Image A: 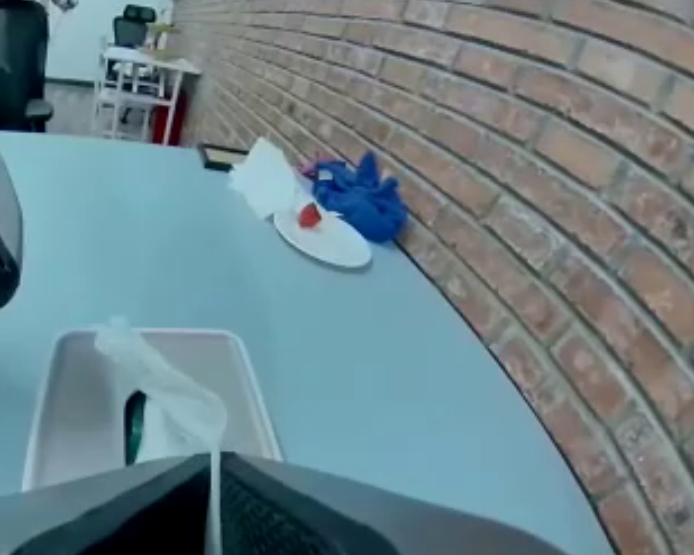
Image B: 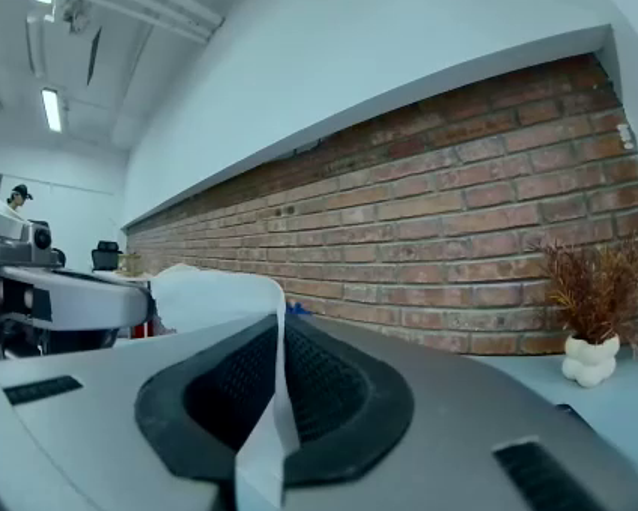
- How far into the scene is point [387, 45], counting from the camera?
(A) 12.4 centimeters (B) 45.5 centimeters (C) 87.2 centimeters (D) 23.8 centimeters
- (B) 45.5 centimeters
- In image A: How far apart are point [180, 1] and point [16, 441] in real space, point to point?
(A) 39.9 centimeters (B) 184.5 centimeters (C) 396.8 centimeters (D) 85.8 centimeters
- (C) 396.8 centimeters
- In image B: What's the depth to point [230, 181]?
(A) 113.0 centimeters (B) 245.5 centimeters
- (A) 113.0 centimeters
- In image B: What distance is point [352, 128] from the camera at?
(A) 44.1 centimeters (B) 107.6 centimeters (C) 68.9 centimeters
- (C) 68.9 centimeters
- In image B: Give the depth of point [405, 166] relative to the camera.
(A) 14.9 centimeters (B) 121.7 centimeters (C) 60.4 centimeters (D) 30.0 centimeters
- (C) 60.4 centimeters
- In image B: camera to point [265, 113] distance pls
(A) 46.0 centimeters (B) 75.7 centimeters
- (B) 75.7 centimeters
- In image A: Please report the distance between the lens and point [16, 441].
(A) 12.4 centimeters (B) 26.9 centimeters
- (A) 12.4 centimeters
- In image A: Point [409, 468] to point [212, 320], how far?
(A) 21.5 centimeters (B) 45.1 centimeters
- (A) 21.5 centimeters
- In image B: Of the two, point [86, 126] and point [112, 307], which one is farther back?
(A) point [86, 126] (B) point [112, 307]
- (A) point [86, 126]
